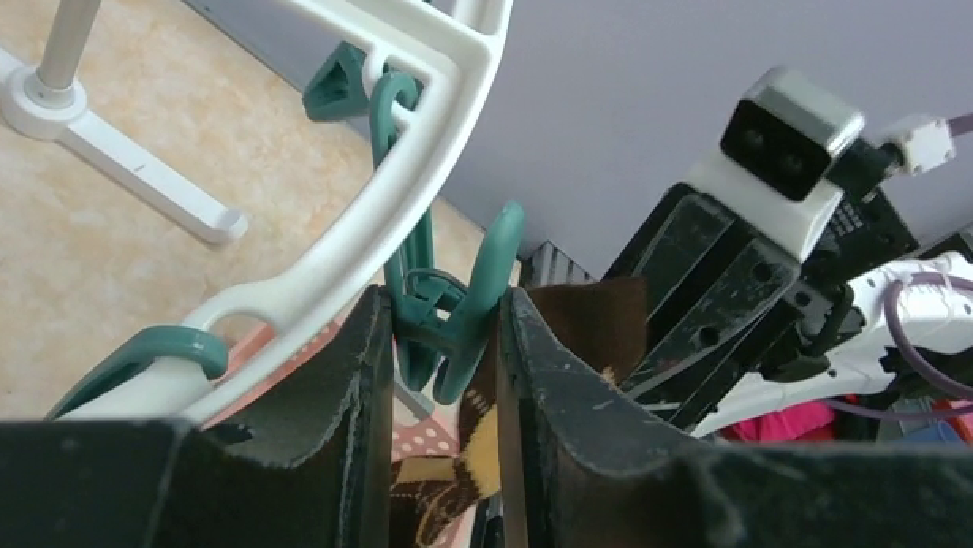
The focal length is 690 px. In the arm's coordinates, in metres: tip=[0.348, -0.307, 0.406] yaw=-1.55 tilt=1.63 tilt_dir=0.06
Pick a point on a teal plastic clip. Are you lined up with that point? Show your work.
Teal plastic clip: at (442, 342)
Where the gripper would land if lowered vertically: (446, 301)
Gap right in the picture ≈ -0.005 m
Gap up in the picture ≈ -0.016 m
Picture right, in the arm's axes = (cos(yaw), sin(yaw)) = (cos(-1.55), sin(-1.55)) = (0.021, -1.000)
Picture up, in the arm's axes = (-sin(yaw), cos(yaw)) = (1.000, 0.021)
Move = gap right · picture right + gap up · picture up = -0.005 · (0.021, -1.000) + (-0.016) · (1.000, 0.021) = (-0.016, 0.005) m
Target = tip + move = (0.348, -0.307) + (-0.016, 0.005) = (0.332, -0.302) m
Distance to move = √((-0.016)² + 0.005²) = 0.017 m
Lined up (within 0.02 m)? 0.017 < 0.02, so yes
